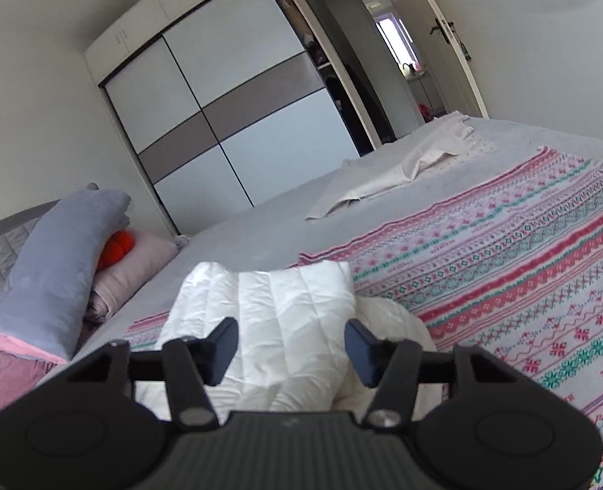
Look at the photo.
depth to the spot at pixel column 186, row 175: 235 cm
depth of the spot at pixel column 246, row 401: 19 cm
the spot at pixel column 359, row 66 or the spot at pixel column 46, row 318 in front: The spot at pixel column 46, row 318
the spot at pixel column 490, row 117 to the spot at pixel column 46, row 318 dist: 253 cm
distance the spot at pixel column 540, row 313 to the spot at pixel column 186, row 175: 247 cm
camera range gap the spot at pixel column 490, row 117 over the spot at pixel column 540, row 313: 150 cm
